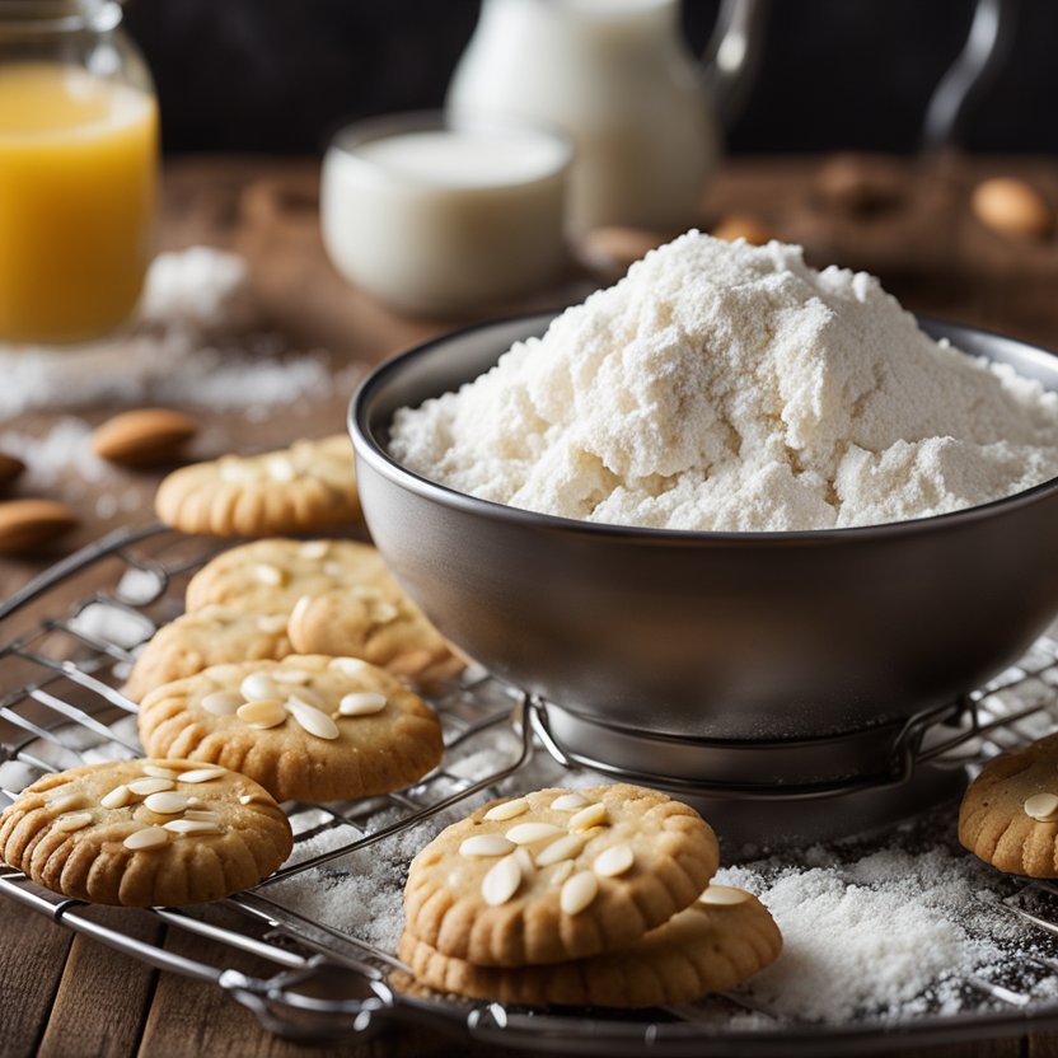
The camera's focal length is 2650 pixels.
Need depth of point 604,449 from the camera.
Its depth is about 19.6 inches.
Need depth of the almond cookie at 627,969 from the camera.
Its depth is about 18.0 inches.
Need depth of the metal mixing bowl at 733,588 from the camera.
Its depth is about 18.8 inches.
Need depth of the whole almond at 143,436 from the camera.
Its depth is about 26.2 inches.
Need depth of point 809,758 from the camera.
Its depth is about 20.3 inches.
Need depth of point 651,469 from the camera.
Its depth is about 19.6 inches.
